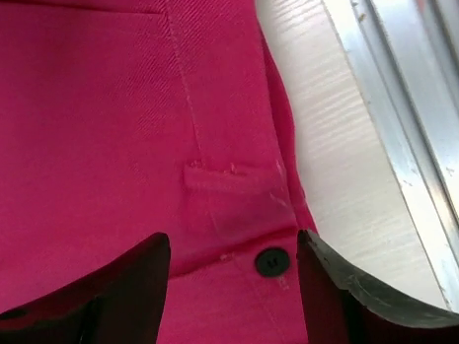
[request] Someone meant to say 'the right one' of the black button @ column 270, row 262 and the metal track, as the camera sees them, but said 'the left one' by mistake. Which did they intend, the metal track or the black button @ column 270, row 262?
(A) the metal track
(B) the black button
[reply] A
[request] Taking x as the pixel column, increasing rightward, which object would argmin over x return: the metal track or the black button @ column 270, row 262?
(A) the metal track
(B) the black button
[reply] B
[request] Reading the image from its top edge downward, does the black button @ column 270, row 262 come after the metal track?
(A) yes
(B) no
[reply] A
